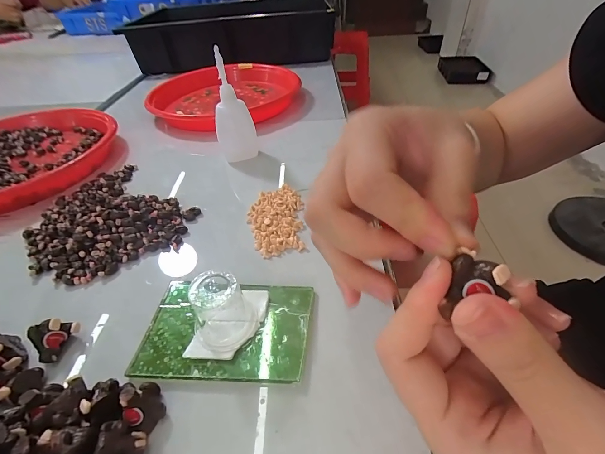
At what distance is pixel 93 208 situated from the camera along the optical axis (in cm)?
28.4

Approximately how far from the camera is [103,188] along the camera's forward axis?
31.4cm

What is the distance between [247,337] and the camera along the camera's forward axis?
18.6 cm

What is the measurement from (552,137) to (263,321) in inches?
11.46

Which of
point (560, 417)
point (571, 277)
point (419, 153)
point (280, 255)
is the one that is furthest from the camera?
point (571, 277)

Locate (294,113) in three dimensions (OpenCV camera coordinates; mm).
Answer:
(-13, -173, 464)

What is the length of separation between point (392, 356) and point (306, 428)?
7.5 centimetres

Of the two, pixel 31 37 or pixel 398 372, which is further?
pixel 31 37

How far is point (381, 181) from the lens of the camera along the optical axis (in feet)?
0.381

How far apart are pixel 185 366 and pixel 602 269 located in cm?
153.5

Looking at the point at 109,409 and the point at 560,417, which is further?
the point at 109,409

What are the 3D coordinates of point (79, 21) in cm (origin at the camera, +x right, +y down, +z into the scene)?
(-70.8, -65.2, 96.7)

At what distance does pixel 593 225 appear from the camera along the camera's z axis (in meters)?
1.233

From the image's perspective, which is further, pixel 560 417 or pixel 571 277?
pixel 571 277

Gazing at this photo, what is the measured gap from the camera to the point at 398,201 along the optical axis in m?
0.116

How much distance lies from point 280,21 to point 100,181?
0.478m

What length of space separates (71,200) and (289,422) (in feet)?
0.991

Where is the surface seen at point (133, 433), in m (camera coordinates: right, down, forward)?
(-0.083, 0.102, 0.150)

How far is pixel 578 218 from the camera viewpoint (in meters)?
1.255

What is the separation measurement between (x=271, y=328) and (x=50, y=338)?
0.134 m

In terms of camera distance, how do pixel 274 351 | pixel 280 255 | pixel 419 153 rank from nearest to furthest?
pixel 419 153 < pixel 274 351 < pixel 280 255

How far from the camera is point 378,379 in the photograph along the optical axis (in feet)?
0.544

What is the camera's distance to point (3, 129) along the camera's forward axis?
421 millimetres
